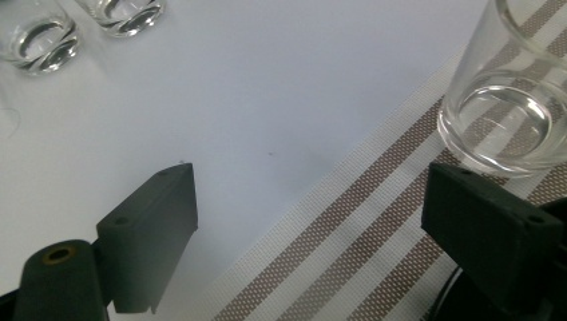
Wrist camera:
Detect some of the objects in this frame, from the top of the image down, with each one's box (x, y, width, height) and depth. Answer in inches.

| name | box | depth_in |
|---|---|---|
| clear drinking glass | [439, 0, 128, 177] | 6.7 |
| clear drinking glass | [0, 0, 79, 75] | 10.6 |
| striped woven placemat | [177, 0, 390, 321] | 6.1 |

